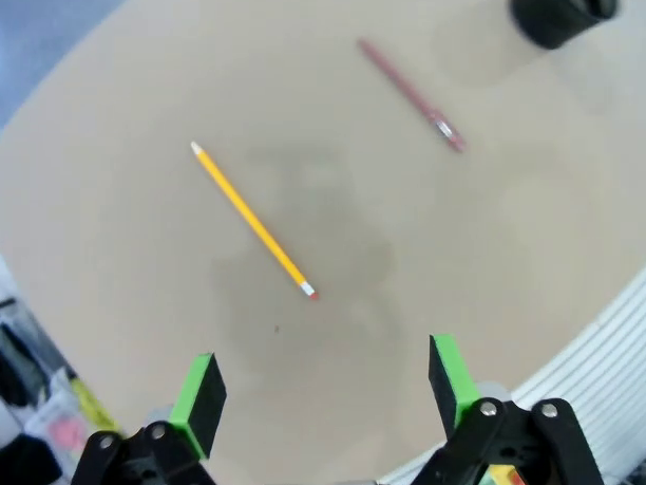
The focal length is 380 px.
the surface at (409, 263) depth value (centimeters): 36
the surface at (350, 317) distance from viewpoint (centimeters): 36
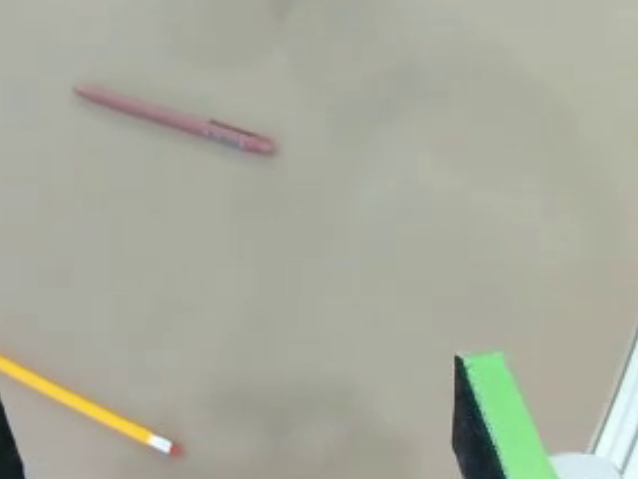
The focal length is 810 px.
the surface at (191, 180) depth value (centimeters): 52
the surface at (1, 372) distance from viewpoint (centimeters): 49
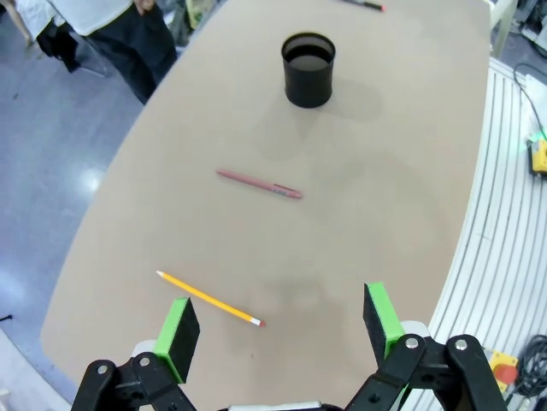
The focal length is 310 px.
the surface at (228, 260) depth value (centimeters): 46
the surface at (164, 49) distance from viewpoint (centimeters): 108
